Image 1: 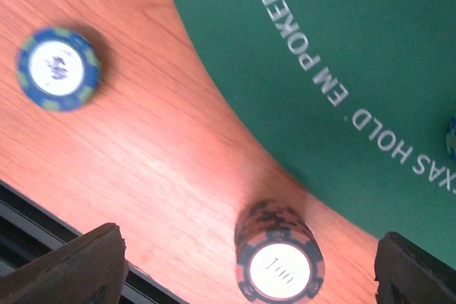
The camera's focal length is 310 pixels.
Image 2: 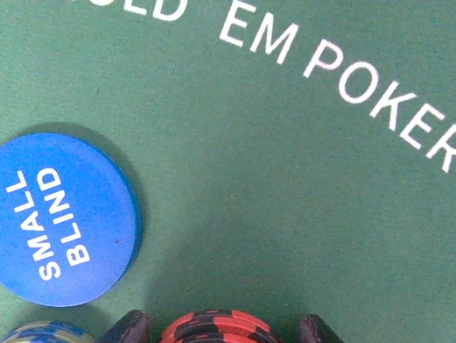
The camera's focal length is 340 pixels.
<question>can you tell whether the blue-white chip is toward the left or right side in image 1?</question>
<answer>left</answer>
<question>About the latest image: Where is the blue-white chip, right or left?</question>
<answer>left</answer>
